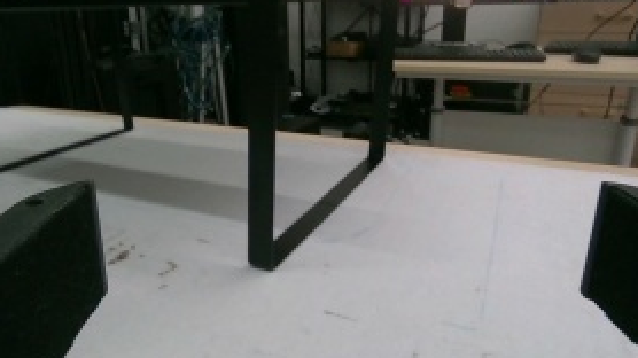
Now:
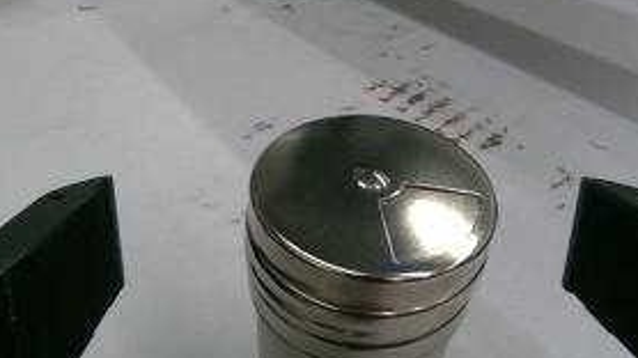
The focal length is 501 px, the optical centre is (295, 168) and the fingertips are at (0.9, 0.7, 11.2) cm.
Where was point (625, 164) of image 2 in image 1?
[219, 247]
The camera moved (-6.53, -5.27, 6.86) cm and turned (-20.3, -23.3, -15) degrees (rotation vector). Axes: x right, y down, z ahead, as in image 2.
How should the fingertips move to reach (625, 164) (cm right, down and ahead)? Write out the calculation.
Match in image 1: (219, 247)
Lens distortion: small
Without the rotation = (219, 247) rotated by (20.3, 23.3, 15) degrees = (432, 72)
Parallax in x = 432 − 625 = -193 px
Pixels from centre = 432 − 295 = 137 px
Depth = (focal length × move right − pixels from centre × move ahead) ÷ parallax = (501 × (-6.53) − 137 × 6.86) ÷ (-193) = (-3271.53 − 939.82) ÷ (-193) = -4211.35 ÷ (-193) = 21.8 cm
Right of the camera = (x − centre x) × depth ÷ focal length = (625 − 295) × 21.8 ÷ 501 = 14.4 cm
Down from the camera = (y − centre y) × depth ÷ focal length = (164 − 168) × 21.8 ÷ 501 = -0.2 cm
Offset = (right, down, depth) − fingertips = (14.4, -0.2, 21.8) − (0.9, 0.7, 11.2) = (13.5, -0.9, 10.6) cm
Is that point where the fingertips would close? no
